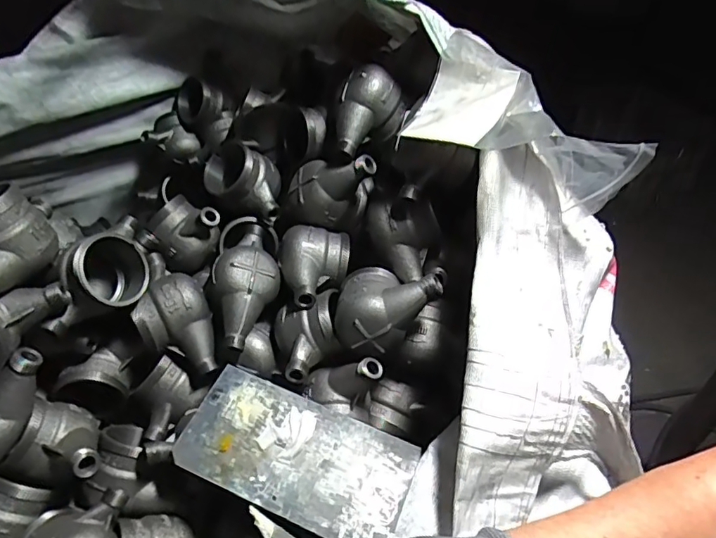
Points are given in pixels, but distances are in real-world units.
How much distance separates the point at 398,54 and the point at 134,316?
1.644 feet

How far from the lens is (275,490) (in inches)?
20.81

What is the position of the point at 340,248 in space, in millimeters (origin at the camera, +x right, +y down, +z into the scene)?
(-21, -26, 652)

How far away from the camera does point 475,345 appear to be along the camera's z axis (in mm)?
508

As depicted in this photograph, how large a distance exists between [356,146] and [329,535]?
0.415 meters

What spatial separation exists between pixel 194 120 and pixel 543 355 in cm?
63.4

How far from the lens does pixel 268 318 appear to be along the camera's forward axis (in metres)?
0.662

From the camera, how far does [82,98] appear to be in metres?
0.764

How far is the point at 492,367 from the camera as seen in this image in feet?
1.630

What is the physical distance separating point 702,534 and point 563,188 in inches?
12.59

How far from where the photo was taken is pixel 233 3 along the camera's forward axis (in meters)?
0.687

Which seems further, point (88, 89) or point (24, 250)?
point (88, 89)

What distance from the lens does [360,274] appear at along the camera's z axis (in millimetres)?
615

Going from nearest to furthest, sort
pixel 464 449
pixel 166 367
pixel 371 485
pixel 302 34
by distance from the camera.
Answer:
pixel 464 449
pixel 371 485
pixel 166 367
pixel 302 34

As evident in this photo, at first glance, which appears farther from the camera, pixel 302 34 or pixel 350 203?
pixel 302 34

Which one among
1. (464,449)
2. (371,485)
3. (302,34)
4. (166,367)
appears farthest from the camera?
(302,34)

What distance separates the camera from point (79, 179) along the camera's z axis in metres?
0.938

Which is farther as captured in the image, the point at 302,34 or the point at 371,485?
the point at 302,34

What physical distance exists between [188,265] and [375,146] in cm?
28.1

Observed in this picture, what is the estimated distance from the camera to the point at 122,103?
0.804 meters

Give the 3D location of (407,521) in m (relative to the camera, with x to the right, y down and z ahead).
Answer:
(0.049, 0.249, 0.518)

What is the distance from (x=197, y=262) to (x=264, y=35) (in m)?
0.342

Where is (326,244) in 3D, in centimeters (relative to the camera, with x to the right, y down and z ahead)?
(-3.8, -3.0, 64.1)
